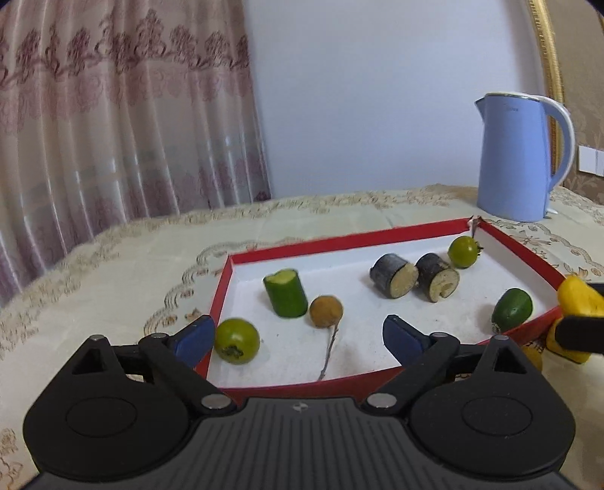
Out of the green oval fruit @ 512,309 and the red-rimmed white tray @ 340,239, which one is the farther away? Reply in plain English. Of the green oval fruit @ 512,309 and the red-rimmed white tray @ 340,239, the more distant from the viewpoint is the red-rimmed white tray.
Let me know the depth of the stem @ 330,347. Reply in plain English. The distance from the camera to the stem @ 330,347 is 20.6 centimetres.
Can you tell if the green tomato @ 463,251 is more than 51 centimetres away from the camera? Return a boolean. false
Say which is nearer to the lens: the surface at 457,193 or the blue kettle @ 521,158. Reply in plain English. For the surface at 457,193 versus the blue kettle @ 521,158, closer to the camera is the blue kettle @ 521,158.
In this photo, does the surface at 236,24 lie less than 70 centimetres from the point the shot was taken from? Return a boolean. false
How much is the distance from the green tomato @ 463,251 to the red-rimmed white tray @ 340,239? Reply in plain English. Going straight from the green tomato @ 463,251 to the red-rimmed white tray @ 340,239 covers 14.1 centimetres.
